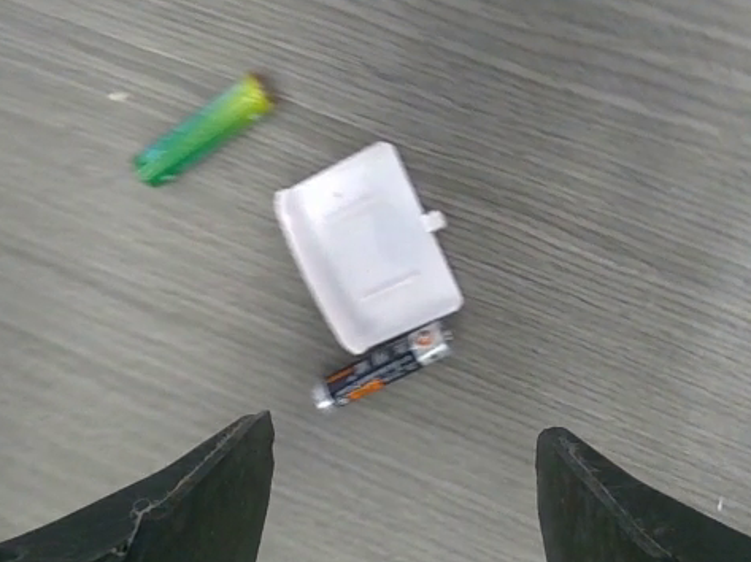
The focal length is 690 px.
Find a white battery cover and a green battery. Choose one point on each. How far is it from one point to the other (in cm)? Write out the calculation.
White battery cover: at (369, 246), depth: about 18.9 cm
Green battery: at (202, 130), depth: about 18.3 cm
Offset across the image: about 5.3 cm
Depth offset = 18.9 - 18.3 = 0.6 cm
Distance = sqrt(offset across the image^2 + depth offset^2) = sqrt(5.3^2 + 0.6^2) = 5.3 cm
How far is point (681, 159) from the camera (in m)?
0.170
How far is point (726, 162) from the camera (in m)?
0.168
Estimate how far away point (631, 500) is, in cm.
9.9
